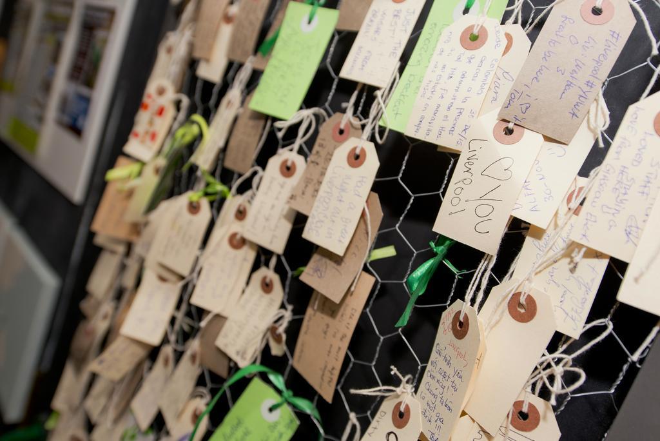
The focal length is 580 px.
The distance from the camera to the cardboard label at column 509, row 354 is 40 centimeters.
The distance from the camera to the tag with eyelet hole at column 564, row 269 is 39 centimeters.
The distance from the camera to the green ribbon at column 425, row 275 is 43 centimeters.
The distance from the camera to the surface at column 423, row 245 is 48 centimeters.
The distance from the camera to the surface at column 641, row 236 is 36 centimeters.
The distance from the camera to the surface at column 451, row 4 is 46 centimeters.
